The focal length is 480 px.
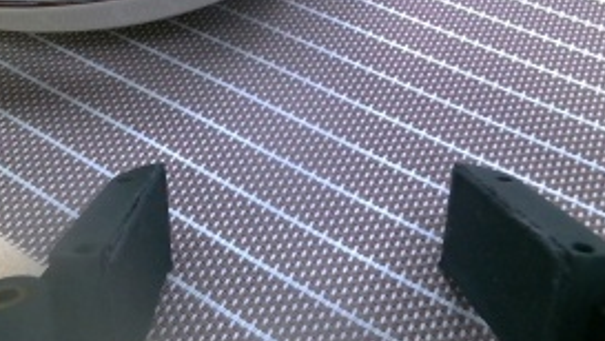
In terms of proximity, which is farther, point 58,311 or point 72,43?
point 72,43

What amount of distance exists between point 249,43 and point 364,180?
0.179ft

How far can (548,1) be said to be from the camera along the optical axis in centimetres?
15.6

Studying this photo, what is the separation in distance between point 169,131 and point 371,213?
0.181ft

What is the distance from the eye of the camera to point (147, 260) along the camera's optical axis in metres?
0.08

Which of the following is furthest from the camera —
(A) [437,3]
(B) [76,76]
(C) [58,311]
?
(A) [437,3]

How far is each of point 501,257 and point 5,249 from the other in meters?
0.10

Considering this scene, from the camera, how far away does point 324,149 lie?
0.12m

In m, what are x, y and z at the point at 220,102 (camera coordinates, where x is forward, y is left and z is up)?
(0.129, 0.022, 0.018)

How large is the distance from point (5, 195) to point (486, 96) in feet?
0.42

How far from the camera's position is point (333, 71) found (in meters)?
0.14

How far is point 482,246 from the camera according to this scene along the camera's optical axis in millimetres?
83

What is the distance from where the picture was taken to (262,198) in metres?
0.12

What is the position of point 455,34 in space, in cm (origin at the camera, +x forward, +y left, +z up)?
(14.6, -4.5, 4.1)

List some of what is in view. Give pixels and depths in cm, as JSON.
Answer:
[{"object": "placemat", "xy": [371, 127], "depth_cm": 12.7}]

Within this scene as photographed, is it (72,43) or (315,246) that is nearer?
(315,246)

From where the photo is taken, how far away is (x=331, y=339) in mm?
100

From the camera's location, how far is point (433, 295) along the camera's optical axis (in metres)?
0.11
